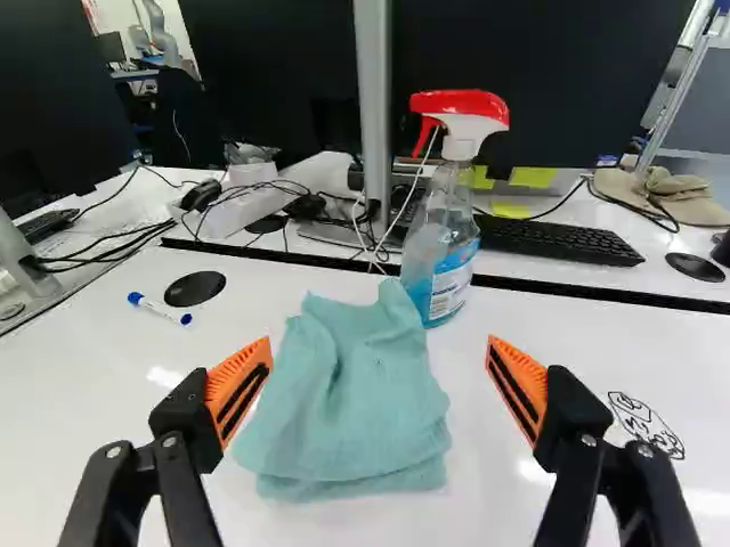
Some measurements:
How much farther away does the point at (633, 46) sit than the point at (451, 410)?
Approximately 65 millimetres
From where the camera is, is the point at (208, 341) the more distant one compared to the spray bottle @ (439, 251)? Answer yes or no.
Yes
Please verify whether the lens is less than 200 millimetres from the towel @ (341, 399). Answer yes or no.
No
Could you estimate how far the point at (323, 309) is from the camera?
Approximately 364 millimetres
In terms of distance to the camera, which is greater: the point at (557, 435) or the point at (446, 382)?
The point at (446, 382)
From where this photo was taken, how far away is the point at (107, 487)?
Approximately 87 millimetres
